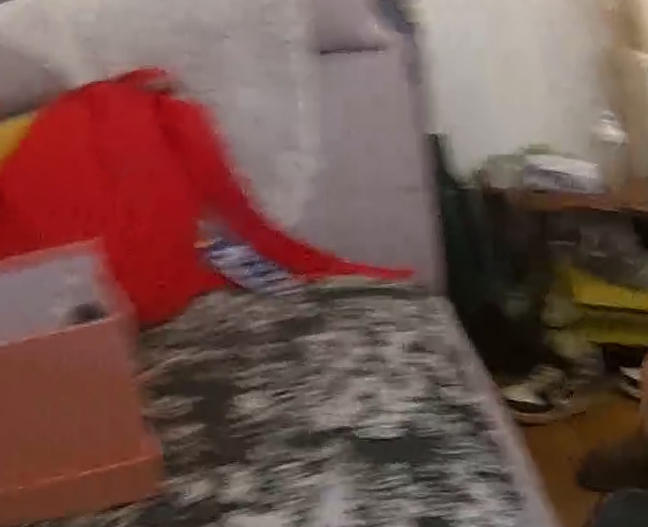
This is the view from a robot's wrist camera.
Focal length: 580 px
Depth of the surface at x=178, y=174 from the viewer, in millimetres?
~866 millimetres.
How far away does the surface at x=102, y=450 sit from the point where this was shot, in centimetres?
~34.7 centimetres.
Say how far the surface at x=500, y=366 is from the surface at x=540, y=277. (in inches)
~9.9 inches.
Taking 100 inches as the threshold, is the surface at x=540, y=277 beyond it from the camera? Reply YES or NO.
NO.
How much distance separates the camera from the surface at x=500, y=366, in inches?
~57.6 inches.
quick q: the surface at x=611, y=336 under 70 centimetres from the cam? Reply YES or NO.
NO.
